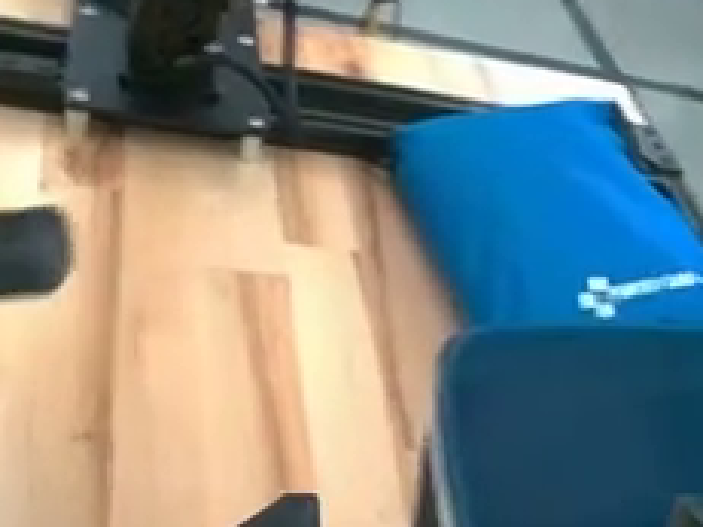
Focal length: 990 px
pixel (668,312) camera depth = 52.0 cm
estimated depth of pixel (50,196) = 57.4 cm
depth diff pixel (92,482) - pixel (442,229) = -17.1 cm
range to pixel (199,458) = 45.3 cm
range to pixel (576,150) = 61.1 cm
